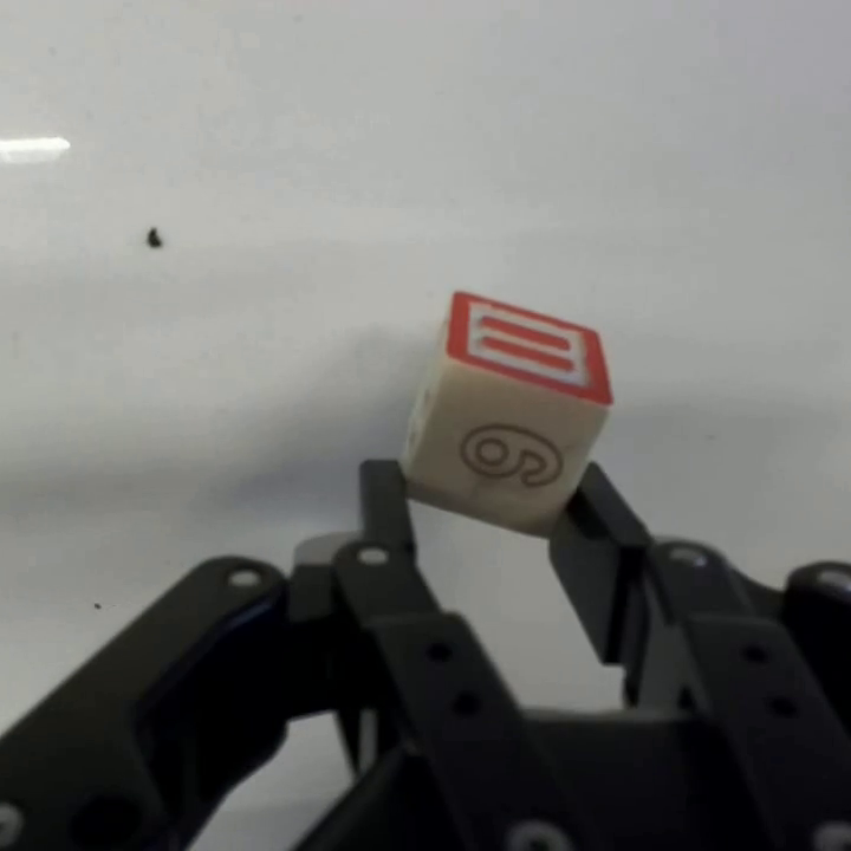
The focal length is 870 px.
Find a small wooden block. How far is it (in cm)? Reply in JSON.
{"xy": [508, 409], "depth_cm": 14.3}
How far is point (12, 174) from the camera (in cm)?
17.5
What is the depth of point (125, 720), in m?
0.091
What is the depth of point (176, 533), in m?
0.218
